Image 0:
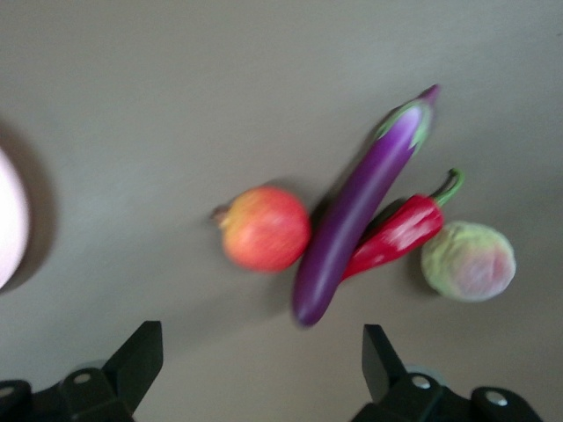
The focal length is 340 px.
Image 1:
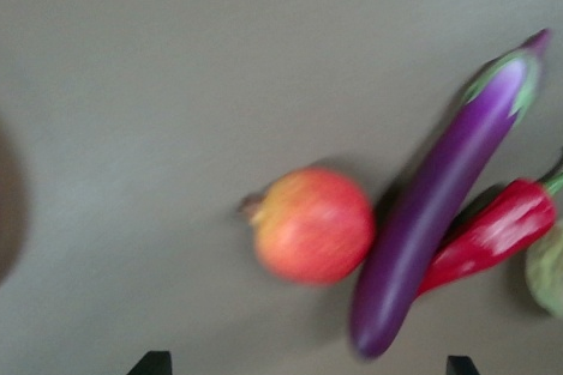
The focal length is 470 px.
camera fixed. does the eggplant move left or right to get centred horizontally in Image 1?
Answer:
left
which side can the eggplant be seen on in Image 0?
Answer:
right
